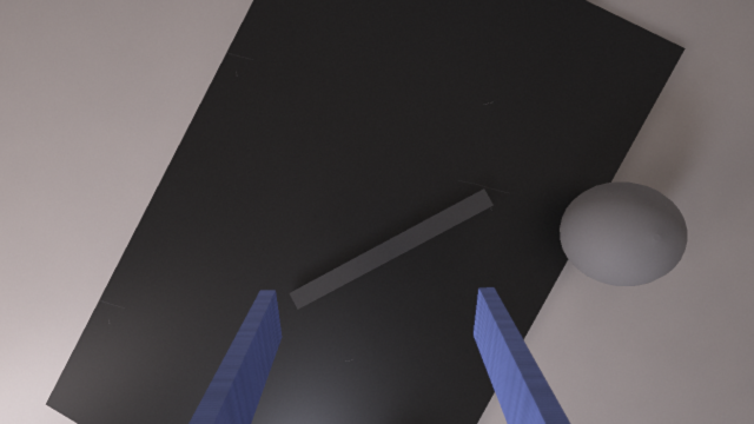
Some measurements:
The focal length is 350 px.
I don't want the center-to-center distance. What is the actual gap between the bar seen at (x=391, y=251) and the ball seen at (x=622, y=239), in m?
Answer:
About 0.039 m
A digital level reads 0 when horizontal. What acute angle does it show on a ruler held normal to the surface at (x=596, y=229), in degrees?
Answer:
About 40°
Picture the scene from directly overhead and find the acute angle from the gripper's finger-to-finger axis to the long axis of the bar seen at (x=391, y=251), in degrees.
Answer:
About 28°
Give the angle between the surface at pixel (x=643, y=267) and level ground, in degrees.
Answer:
About 34°
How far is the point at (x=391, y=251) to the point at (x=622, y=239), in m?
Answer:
About 0.120 m
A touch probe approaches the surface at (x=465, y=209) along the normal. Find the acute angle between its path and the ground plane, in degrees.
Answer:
About 89°
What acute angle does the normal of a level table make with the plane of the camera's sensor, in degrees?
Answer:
About 87°
